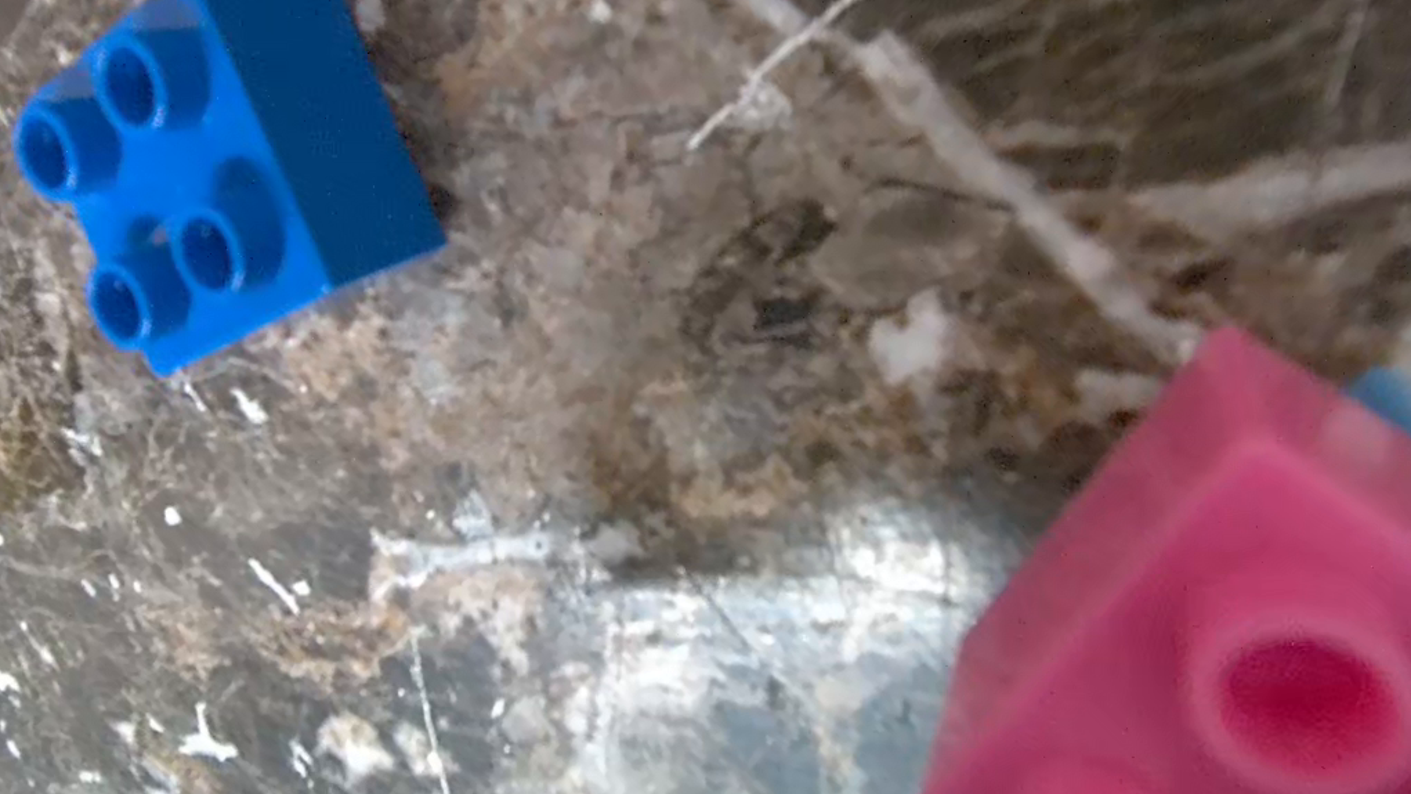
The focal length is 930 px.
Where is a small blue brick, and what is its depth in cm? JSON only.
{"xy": [210, 137], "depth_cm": 9.3}
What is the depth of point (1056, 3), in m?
0.077
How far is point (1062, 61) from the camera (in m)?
0.078
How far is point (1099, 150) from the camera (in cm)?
7.9
